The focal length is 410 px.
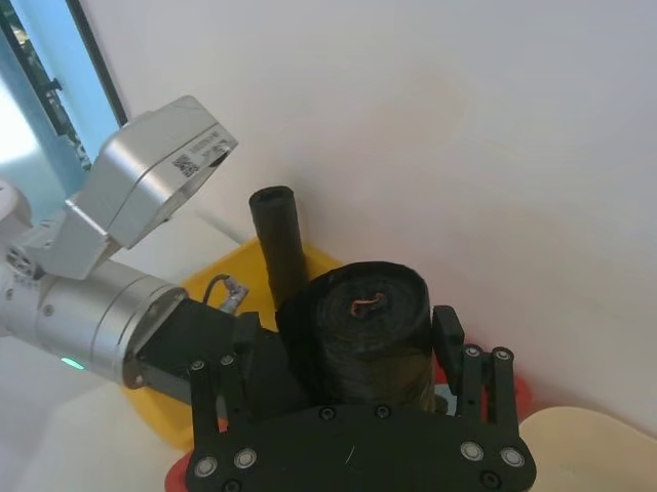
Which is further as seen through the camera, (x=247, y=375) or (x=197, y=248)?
(x=197, y=248)

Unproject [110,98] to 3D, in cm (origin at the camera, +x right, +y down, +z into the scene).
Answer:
(-40.5, -27.1, 73.7)

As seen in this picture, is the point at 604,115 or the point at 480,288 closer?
the point at 604,115

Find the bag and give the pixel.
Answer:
(359,329)

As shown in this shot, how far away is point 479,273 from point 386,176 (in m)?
0.11

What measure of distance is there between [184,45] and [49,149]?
77.98 inches

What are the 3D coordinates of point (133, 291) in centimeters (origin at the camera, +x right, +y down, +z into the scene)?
(-9.6, 2.2, 19.6)

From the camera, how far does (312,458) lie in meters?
0.10

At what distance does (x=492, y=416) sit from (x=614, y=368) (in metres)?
0.21

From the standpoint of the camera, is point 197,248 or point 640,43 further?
point 197,248

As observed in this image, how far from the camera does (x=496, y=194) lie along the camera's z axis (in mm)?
280

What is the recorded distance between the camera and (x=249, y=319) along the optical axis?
166mm

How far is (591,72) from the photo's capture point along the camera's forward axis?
0.21m

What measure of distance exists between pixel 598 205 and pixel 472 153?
8.4 centimetres

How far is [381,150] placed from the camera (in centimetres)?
33.8

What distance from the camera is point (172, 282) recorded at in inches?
22.50

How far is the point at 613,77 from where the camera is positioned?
20.0cm

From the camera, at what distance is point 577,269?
262 mm
